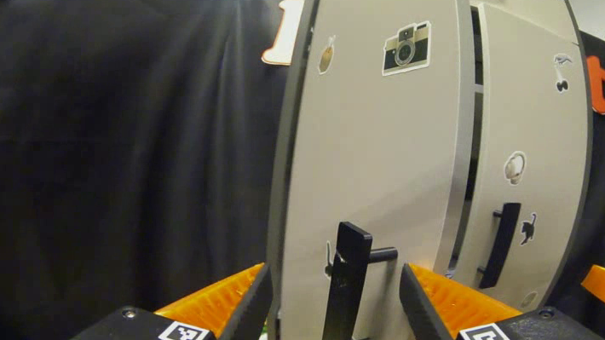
Between the spot at pixel <139, 212> and the spot at pixel <210, 229>, the greater distance from the camera belongs to the spot at pixel <210, 229>.
The z-distance from the camera to the spot at pixel <166, 129> is 0.704 m.
Looking at the spot at pixel <232, 161> and the spot at pixel <179, 81>, what sits nearer the lens is the spot at pixel <179, 81>.
The direct distance between the spot at pixel <166, 129> and the spot at pixel <224, 265> works out to 0.558 m.
The spot at pixel <224, 265> has a depth from the camera of 0.905 m.
Relative to the camera, the spot at pixel <200, 198> sits at a depth of 0.854 m.
